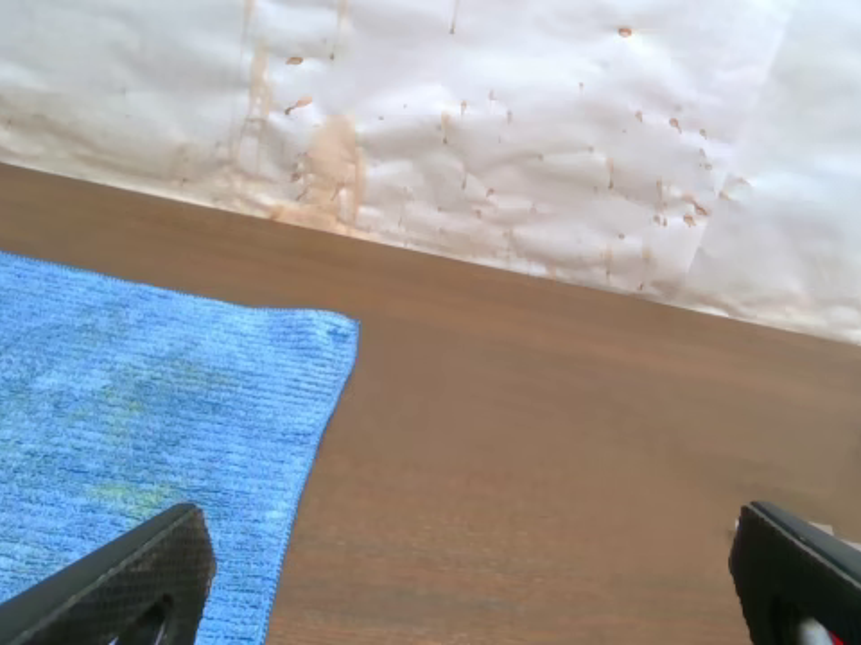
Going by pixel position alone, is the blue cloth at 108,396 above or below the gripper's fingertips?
above

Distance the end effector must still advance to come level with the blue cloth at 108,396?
approx. 7.7 inches

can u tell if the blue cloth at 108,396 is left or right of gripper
left

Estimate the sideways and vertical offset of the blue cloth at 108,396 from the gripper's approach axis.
8.5 inches to the left, 4.4 inches down

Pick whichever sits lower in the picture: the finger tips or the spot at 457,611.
the spot at 457,611

